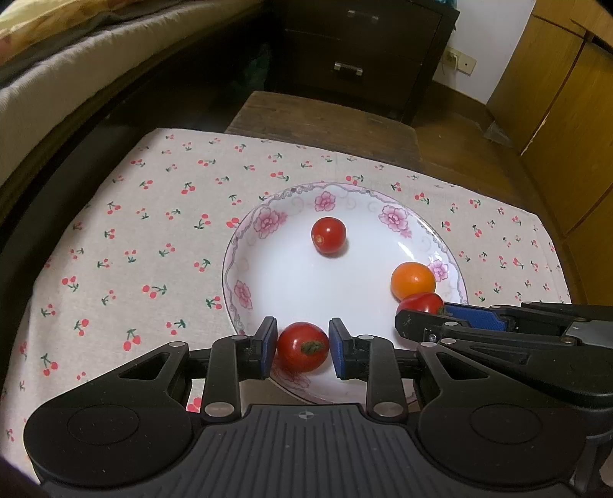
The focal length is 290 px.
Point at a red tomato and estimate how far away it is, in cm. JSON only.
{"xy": [303, 346], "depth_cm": 14.2}
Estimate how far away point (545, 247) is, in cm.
30.2
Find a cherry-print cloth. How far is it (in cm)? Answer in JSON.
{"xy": [130, 280], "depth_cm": 19.3}
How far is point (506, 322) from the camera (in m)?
0.138
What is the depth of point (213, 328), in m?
0.189
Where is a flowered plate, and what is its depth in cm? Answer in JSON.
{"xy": [275, 272], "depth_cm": 21.4}
